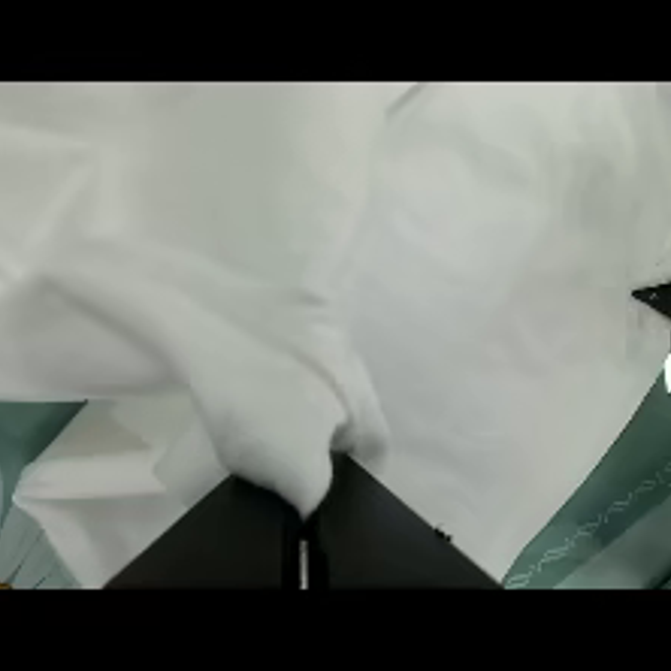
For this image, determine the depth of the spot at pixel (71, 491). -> 10.0in.
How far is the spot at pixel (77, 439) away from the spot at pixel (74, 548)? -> 1.6in.
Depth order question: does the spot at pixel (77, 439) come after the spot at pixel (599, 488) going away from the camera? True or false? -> False.
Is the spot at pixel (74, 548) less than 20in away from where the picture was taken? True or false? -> True.
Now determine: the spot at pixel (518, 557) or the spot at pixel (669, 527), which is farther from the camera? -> The spot at pixel (669, 527).
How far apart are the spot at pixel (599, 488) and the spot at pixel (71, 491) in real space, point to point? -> 13.6in.
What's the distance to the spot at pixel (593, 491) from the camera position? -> 18.5in.
